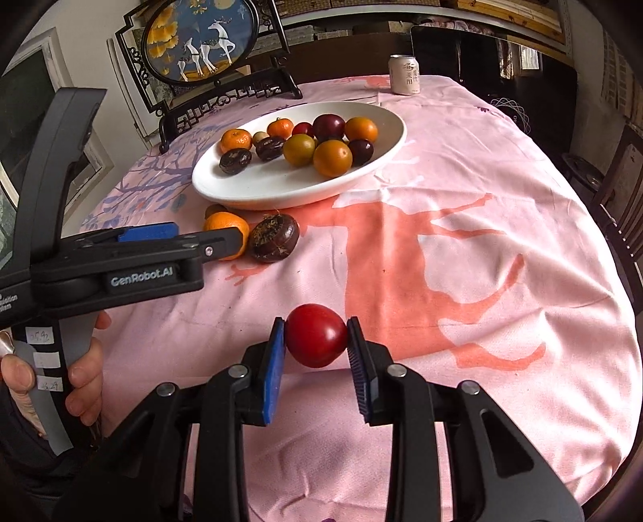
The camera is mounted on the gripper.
lens-to-point at 153,276 distance:
9 cm
lens-to-point at 383,427 distance:
10 cm
lens-to-point at 253,61 distance:
98 cm
